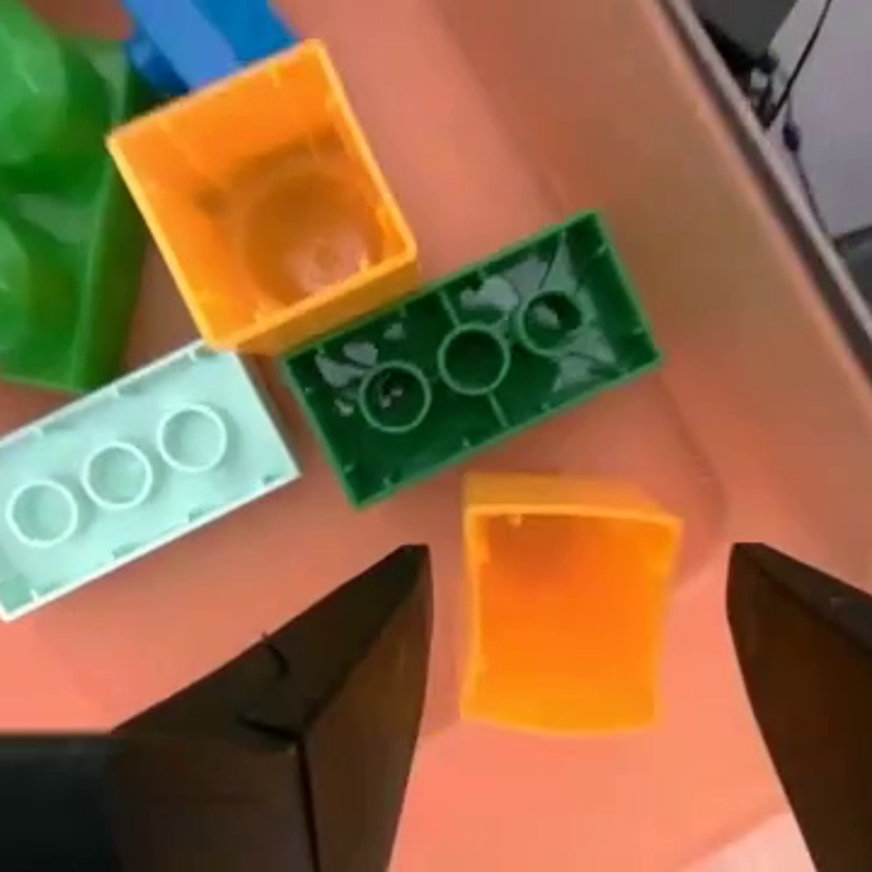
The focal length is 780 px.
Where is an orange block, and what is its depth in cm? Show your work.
Location: (572, 536)
Endpoints: (469, 603), (666, 605)
Span in the image = √((666 - 469)² + (605 - 603)²) = 197 px
Actual span ≈ 2.8 cm
Distance = focal length × actual span / span in the image = 780 × 2.8 / 197 = 11.1 cm
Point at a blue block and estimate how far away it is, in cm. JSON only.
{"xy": [199, 37], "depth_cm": 12.4}
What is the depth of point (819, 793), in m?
0.081
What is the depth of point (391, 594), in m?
0.086
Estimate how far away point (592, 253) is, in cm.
14.2
